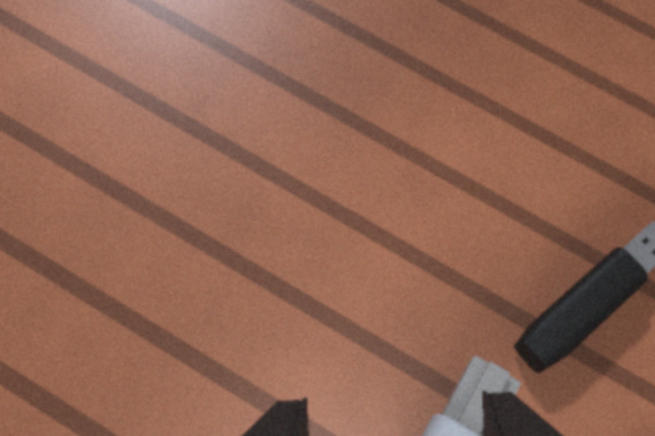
Q1. I'm aiming for the plug at (x=592, y=300): left or right from here?
A1. Right

Q2. I'm aiming for point (x=620, y=393): left or right from here?
A2. Right

Q3. What is the up/down distance the TCP must travel in the tool frame to align with the plug at (x=592, y=300), in cm?
A3. Up by 0.4 centimetres

Q4. What forward advance puts the fingertips level with the plug at (x=592, y=300), in cm?
A4. About 5.1 centimetres

Q5. In gripper-forward terms, how far away is point (x=620, y=393) from the tips, in cm?
A5. About 5.2 centimetres

